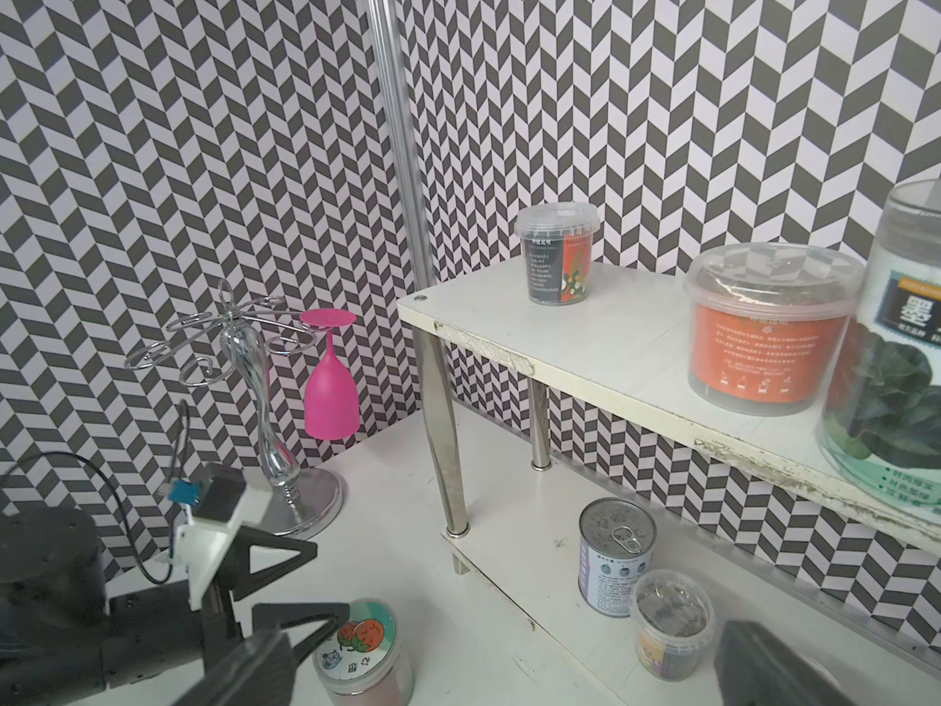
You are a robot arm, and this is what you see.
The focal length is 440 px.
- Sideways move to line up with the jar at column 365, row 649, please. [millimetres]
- Left by 111 millimetres
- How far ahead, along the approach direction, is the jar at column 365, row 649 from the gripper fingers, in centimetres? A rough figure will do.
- ~21 centimetres
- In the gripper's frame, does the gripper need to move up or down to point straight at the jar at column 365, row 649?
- Down
